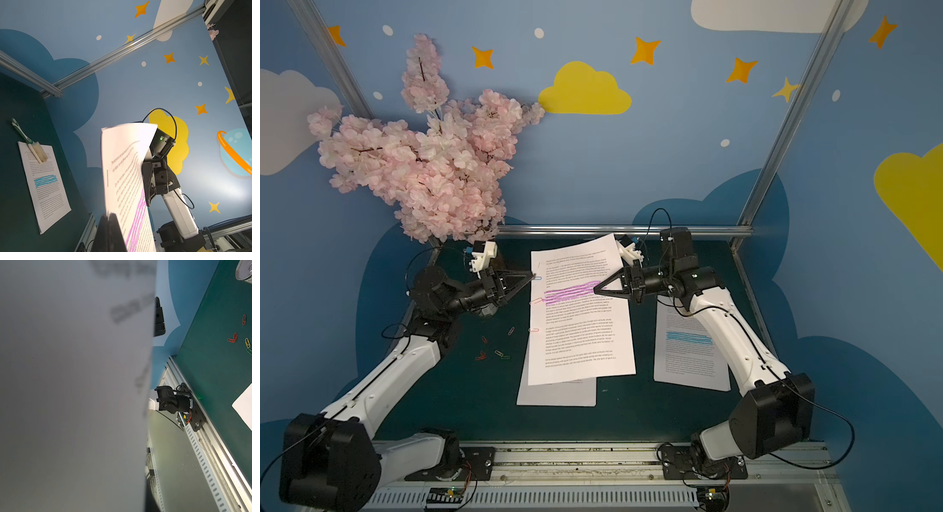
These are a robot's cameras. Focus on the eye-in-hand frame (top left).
the spot at pixel column 76, row 83 camera range: 78.0 cm.
the brush at column 29, row 141 camera range: 47.8 cm.
the spot at pixel column 250, row 149 camera range: 79.3 cm.
the spot at pixel column 187, row 36 camera range: 80.3 cm.
the spot at pixel column 112, row 182 camera range: 10.0 cm.
the spot at pixel column 80, row 225 camera range: 61.8 cm.
the spot at pixel column 46, row 98 observed depth: 76.9 cm.
